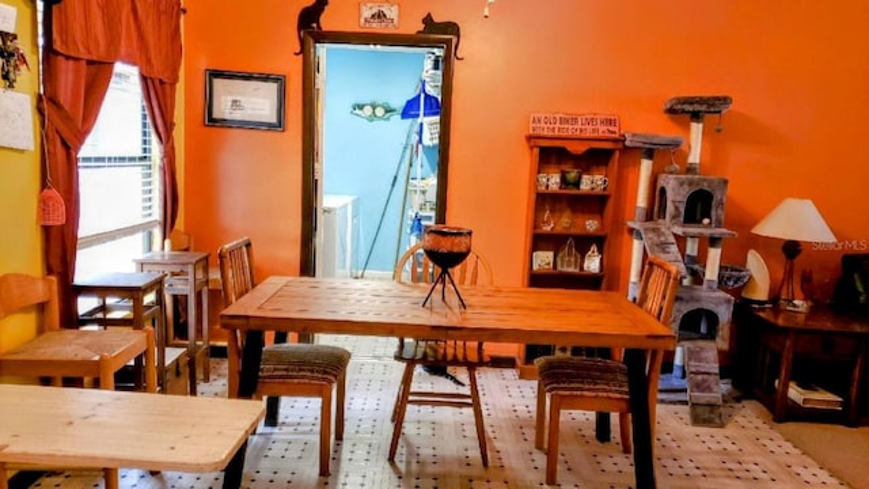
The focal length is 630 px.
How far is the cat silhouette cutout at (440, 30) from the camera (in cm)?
366.8
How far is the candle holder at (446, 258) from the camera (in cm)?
239.6
